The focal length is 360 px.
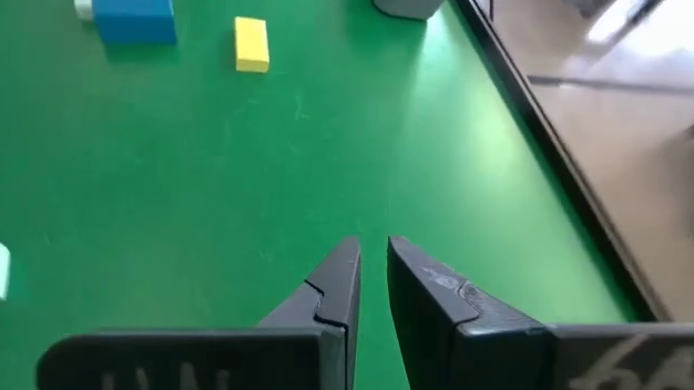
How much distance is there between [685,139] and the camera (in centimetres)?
226.2

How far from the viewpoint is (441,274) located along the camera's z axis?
0.08 meters

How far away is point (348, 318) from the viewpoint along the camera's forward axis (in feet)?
0.20

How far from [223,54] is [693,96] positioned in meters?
3.52

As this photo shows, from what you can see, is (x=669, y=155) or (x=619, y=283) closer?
(x=619, y=283)

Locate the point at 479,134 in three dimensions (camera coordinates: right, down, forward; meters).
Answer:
(0.146, -0.067, 0.394)

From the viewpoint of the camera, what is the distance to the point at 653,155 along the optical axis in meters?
2.07

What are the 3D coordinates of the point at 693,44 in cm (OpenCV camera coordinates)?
(293.6, -127.0, 303.4)

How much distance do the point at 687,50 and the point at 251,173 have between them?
415.5 centimetres

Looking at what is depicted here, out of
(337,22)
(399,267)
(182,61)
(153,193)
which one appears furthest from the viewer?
(337,22)

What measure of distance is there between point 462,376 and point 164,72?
33.8 centimetres

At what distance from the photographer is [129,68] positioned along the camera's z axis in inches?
11.84

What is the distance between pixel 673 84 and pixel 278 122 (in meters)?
3.43

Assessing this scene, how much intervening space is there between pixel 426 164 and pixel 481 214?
0.07 metres

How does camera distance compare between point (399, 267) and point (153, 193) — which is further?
point (153, 193)

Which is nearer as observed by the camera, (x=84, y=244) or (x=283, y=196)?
(x=84, y=244)

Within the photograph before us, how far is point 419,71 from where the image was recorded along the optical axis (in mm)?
417

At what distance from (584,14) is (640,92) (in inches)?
32.31

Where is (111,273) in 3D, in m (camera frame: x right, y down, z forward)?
(-0.149, 0.050, 0.224)

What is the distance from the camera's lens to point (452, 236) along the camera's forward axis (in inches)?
12.53

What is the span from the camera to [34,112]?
10.16 inches

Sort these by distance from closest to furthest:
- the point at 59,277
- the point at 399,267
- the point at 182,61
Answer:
the point at 399,267, the point at 59,277, the point at 182,61

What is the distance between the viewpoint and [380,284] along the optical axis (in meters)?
0.28
